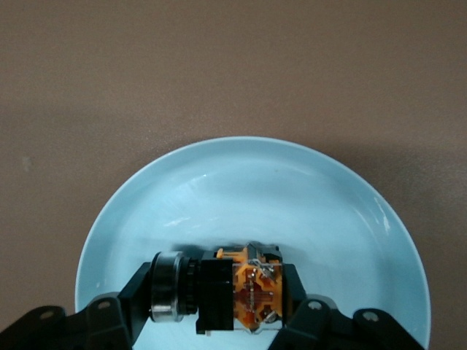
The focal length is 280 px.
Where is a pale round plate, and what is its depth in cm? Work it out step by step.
Location: (228, 191)
Edges: (98, 216), (415, 250)
Span in pixels = √((415 − 98)² + (250 − 216)²) = 319 px
Actual span ≈ 16.2 cm
Depth = focal length × actual span ÷ span in pixels = 280 × 16.2 ÷ 319 = 14.2 cm
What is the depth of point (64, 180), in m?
0.172
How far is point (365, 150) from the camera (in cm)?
15.6
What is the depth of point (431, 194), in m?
0.154
